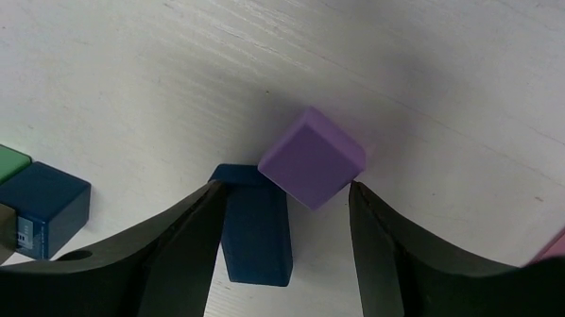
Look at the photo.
[request] After mirroring the image left-to-right, would the purple cube at (316, 159) sit to the right or left of the blue block at (49, 199)?
[reply] Left.
[request] Which direction should a lid resting on the blue block at (49, 199) be shifted in the image to cover the purple cube at (316, 159) instead, right or left?
[reply] Right.
